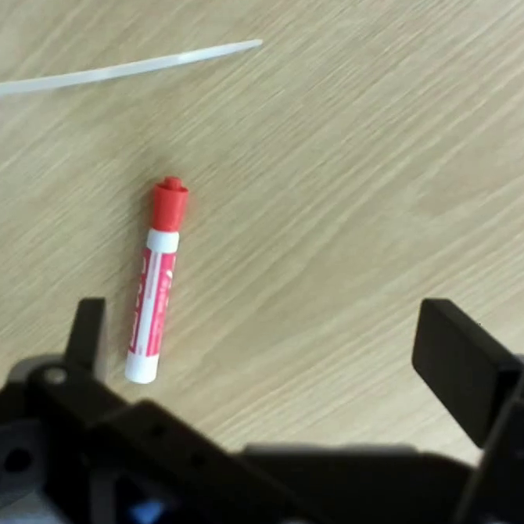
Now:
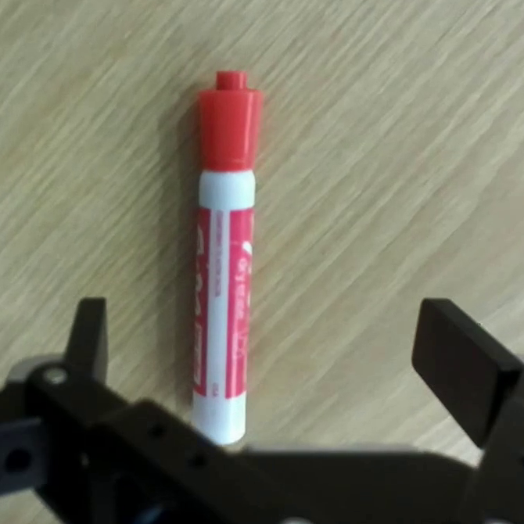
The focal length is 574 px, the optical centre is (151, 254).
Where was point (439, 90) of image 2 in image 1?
[289, 201]
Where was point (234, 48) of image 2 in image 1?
[177, 163]
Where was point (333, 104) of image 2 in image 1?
[229, 200]
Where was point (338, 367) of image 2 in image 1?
[216, 349]
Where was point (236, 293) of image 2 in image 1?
[159, 298]
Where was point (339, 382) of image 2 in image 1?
[216, 358]
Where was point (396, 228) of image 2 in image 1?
[258, 273]
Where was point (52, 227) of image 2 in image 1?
[60, 245]
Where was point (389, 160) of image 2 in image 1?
[257, 235]
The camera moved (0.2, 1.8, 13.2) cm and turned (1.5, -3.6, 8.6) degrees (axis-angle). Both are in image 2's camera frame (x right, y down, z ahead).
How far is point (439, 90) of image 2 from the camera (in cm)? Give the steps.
Same point in image 1: (289, 201)
Lens distortion: small
Corrected for the turn = (289, 201) rotated by (-1.5, 3.6, -8.6) degrees = (319, 192)
Parallax in x = 319 - 439 = -120 px
Pixels from centre = 319 - 151 = 168 px
Depth = (focal length × move right - pixels from centre × move ahead) / parallax = (574 × 0.2 - 168 × 13.2) / (-120) = (114.8 - 2217.6) / (-120) = -2102.8 / (-120) = 17.5 cm
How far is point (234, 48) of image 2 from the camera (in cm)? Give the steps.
Same point in image 1: (177, 163)
Lens distortion: small
Corrected for the turn = (177, 163) rotated by (-1.5, 3.6, -8.6) degrees = (200, 172)
Parallax in y = 172 - 48 = 124 px
Pixels from centre = 172 - 254 = -82 px
Depth = (focal length × move down - pixels from centre × move ahead) / parallax = (574 × 1.8 - (-82) × 13.2) / 124 = (1033.2 - (-1082.4)) / 124 = 2115.6 / 124 = 17.1 cm
